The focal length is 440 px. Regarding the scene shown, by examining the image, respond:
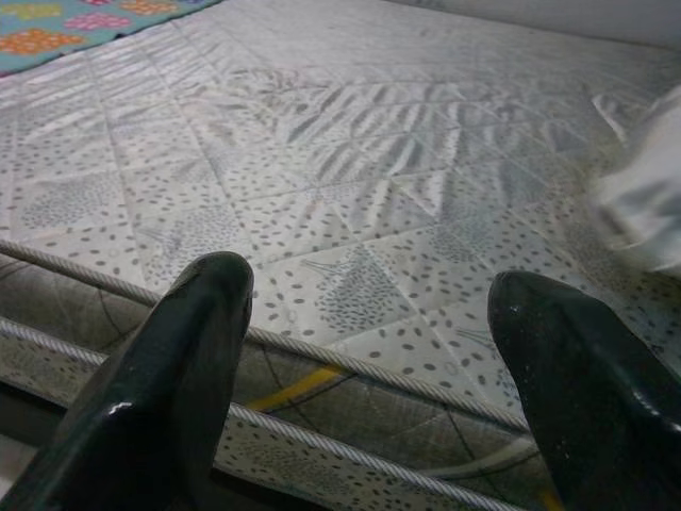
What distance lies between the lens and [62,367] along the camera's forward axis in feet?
1.261

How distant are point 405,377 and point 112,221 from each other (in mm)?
301

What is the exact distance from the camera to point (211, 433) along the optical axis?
0.253 ft

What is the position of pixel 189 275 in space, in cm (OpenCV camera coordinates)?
(-3.1, 0.4, 8.6)

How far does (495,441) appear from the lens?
28.8 cm

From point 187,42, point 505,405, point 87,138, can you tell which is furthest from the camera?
point 187,42

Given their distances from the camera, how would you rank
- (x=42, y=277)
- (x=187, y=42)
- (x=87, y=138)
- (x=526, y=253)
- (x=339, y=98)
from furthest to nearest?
(x=187, y=42) → (x=339, y=98) → (x=87, y=138) → (x=526, y=253) → (x=42, y=277)

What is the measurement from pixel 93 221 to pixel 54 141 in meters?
0.181

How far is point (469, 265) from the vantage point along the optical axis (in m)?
0.404

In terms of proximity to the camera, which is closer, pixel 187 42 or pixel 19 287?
pixel 19 287

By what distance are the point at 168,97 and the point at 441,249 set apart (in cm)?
46.0

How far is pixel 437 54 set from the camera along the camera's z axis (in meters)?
0.923

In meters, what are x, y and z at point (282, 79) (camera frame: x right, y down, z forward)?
(-0.104, -0.295, 0.719)

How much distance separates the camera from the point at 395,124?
2.059ft

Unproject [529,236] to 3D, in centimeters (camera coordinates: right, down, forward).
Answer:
(19.3, -2.0, 45.1)

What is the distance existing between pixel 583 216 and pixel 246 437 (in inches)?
16.94

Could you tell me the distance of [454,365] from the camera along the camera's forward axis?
0.317 metres

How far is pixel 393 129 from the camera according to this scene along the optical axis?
614mm

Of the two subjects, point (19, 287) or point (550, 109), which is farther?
point (550, 109)

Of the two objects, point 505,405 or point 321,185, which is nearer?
point 505,405

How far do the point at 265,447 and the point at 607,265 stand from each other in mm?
369

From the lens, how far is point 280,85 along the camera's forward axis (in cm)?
69.7

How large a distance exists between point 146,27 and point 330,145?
58.7 cm
